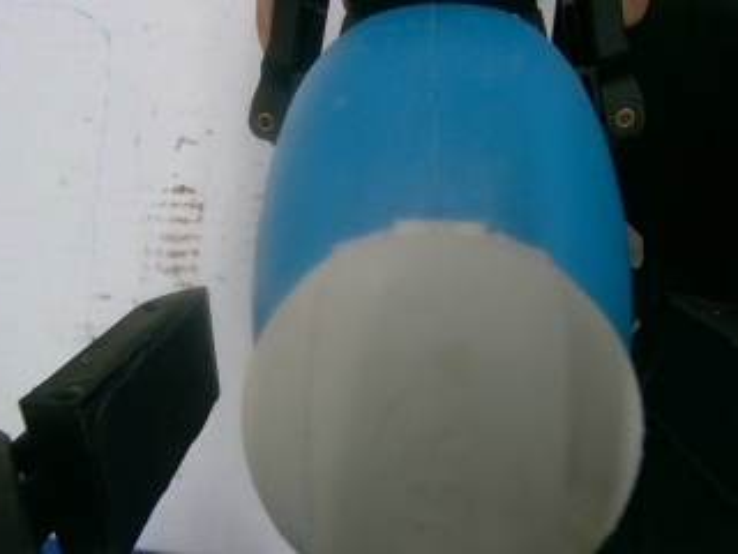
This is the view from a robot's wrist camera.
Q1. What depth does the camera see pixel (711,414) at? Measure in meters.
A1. Approximately 0.075 meters

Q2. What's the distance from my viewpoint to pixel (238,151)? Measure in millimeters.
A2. Approximately 351 millimeters

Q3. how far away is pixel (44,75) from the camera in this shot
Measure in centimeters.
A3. Approximately 35.6 centimeters

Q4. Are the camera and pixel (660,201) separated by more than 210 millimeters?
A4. Yes

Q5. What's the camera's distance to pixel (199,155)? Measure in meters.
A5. Approximately 0.353 meters

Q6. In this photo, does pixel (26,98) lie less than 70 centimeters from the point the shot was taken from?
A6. Yes

